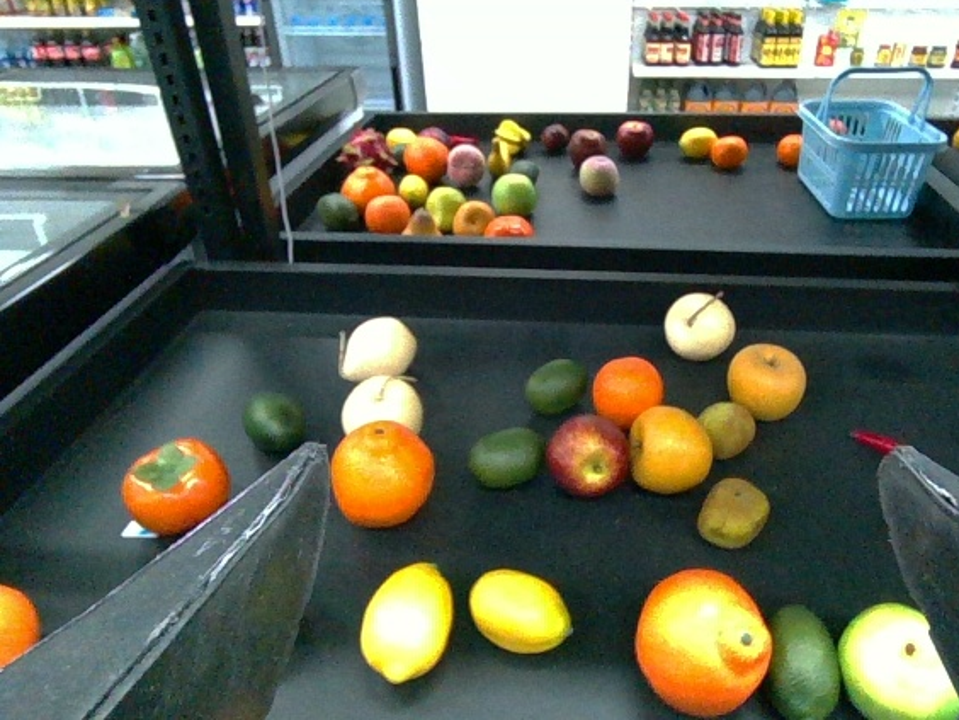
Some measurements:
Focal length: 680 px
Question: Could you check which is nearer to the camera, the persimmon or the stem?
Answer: persimmon

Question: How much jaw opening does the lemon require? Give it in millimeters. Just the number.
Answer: 78

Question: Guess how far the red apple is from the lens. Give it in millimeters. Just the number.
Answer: 632

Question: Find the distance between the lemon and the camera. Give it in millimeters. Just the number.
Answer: 514

